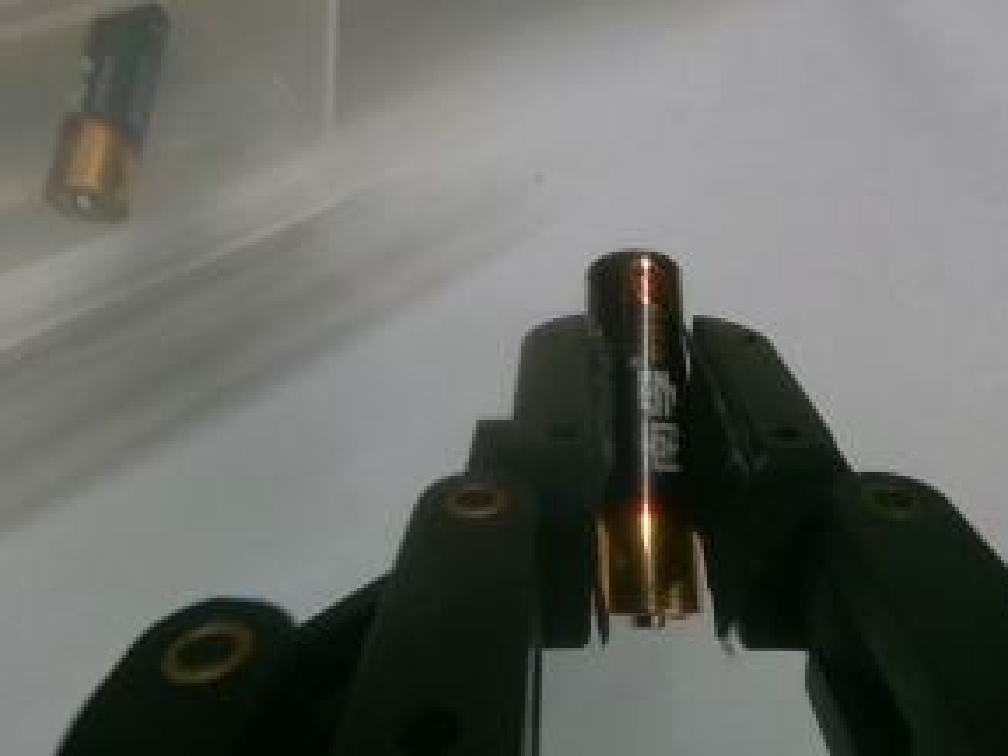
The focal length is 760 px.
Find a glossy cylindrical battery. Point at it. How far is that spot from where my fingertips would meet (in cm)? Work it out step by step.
Where the fingertips would meet: at (631, 386), depth: about 11.4 cm
Glossy cylindrical battery: at (645, 537), depth: about 8.6 cm
Ahead = object depth - fingertip depth = 8.6 - 11.4 = -2.8 cm
Right of the fingertips: about -0.1 cm
Down from the fingertips: about 1.5 cm
Straight-line distance = sqrt(ahead^2 + right^2 + down^2) = sqrt((-2.8)^2 + (-0.1)^2 + 1.5^2) = 3.2 cm
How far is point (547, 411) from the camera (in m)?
0.081
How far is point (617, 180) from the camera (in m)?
0.222
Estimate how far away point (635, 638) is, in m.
0.170
